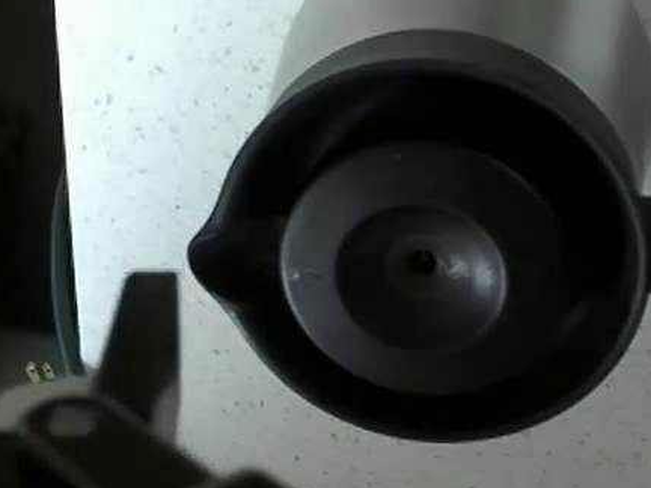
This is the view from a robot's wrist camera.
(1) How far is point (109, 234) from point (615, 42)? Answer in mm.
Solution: roughly 274 millimeters
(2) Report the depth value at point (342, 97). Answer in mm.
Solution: It's about 339 millimeters away.
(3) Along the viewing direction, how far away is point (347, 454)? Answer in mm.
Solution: About 594 millimeters.
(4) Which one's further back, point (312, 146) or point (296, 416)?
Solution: Point (296, 416) is more distant.
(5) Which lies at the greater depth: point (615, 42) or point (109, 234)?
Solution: It would be point (109, 234).
